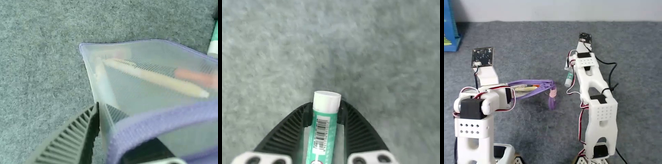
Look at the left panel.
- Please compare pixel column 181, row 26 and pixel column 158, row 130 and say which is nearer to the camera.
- Pixel column 158, row 130, by the look of it.
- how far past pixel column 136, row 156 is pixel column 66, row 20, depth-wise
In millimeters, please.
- Pixel column 66, row 20 is 193 mm farther back.
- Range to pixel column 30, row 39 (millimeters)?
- Close to 273 mm.
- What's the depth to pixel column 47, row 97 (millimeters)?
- 267 mm from the camera.
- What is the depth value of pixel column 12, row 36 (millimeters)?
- I'd say 272 mm.
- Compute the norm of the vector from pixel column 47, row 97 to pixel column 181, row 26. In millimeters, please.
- Around 232 mm.
